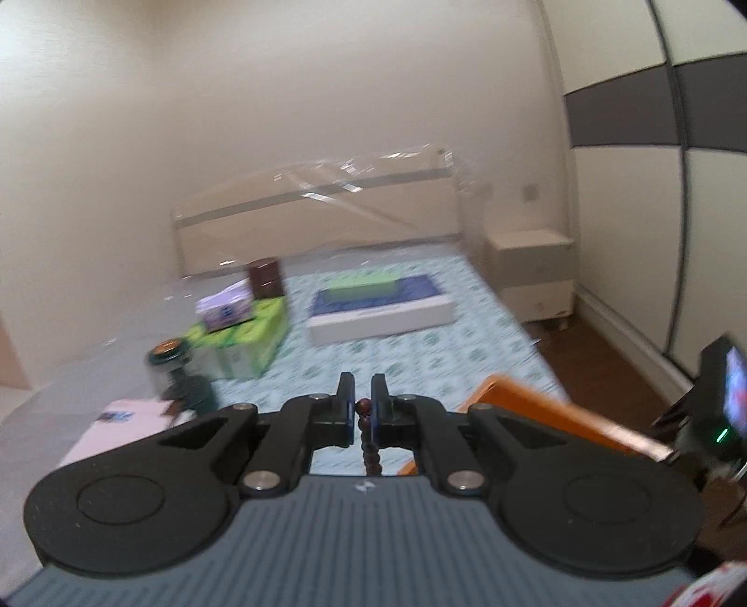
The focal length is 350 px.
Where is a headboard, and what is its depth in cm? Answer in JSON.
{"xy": [398, 197], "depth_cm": 165.6}
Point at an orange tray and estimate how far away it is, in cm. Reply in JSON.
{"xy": [499, 391], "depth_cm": 40.4}
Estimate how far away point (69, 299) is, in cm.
98.6
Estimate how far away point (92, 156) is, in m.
1.096
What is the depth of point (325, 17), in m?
1.401
